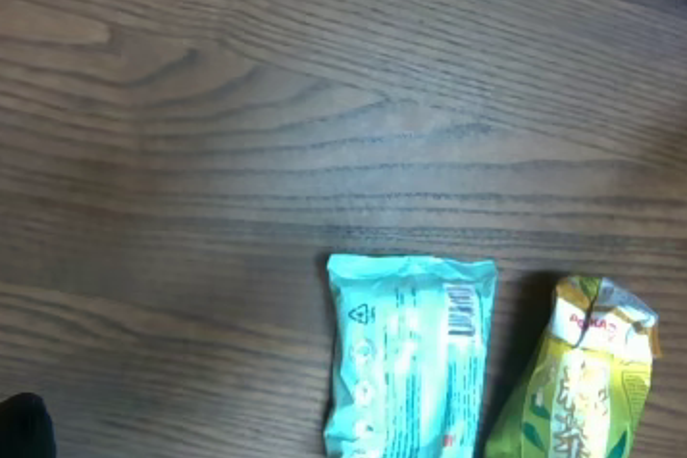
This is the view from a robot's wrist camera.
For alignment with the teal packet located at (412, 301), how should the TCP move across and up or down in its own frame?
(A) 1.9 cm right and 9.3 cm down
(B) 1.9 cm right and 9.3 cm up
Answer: A
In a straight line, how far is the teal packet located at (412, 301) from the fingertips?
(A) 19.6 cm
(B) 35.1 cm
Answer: A
